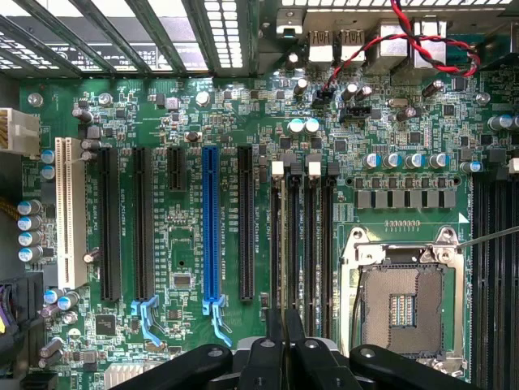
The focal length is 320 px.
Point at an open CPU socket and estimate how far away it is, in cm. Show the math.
Position in the image: (402, 305)
Edges: (340, 299), (462, 299)
Apparent size = 462 − 340 = 122 px
Actual size ≈ 7.6 cm
Depth = focal length × actual size / apparent size = 320 × 7.6 / 122 = 19.9 cm
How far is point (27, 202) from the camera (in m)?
0.185
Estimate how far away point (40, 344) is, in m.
0.189
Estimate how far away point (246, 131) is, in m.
0.194
